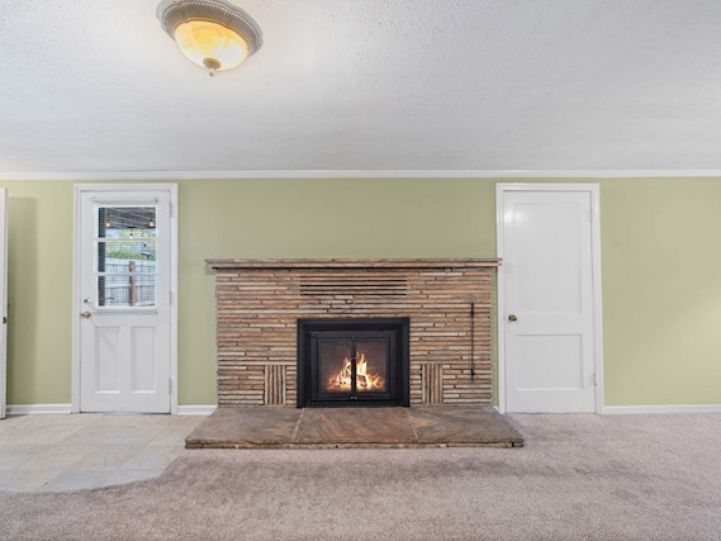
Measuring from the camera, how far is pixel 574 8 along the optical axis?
4.79ft

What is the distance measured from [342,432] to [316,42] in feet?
8.48

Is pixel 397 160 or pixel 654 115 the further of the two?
pixel 397 160

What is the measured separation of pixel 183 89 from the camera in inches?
79.7

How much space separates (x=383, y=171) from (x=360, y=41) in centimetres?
202

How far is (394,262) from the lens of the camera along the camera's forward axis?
353 centimetres

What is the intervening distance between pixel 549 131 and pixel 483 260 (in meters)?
1.25

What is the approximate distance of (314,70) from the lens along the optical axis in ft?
6.06

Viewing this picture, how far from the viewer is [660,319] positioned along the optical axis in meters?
3.67

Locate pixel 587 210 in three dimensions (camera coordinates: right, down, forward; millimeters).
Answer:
(2156, -566, 3706)

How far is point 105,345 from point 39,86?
2.44m

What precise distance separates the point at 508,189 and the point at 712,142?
4.78 ft

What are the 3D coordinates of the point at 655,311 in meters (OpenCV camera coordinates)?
(2.78, 0.38, 3.68)

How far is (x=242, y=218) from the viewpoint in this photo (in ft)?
12.0

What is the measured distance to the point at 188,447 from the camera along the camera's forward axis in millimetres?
2845

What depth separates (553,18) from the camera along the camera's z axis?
4.97 feet

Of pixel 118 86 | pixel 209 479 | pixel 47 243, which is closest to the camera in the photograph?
pixel 118 86

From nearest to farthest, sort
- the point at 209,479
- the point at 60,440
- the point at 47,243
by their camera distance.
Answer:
the point at 209,479 → the point at 60,440 → the point at 47,243

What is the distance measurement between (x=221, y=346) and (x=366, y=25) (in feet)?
9.57

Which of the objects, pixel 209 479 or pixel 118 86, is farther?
pixel 209 479

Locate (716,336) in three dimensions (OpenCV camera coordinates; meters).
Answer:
(3.33, 0.62, 3.67)

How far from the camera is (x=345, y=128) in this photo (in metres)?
2.59
